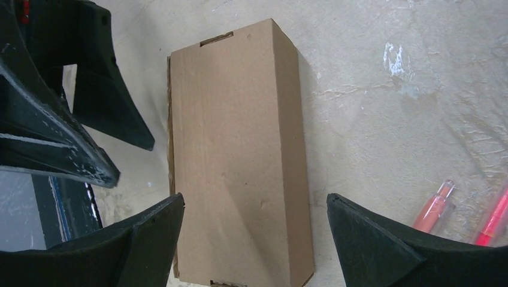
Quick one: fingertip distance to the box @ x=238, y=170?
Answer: 32 mm
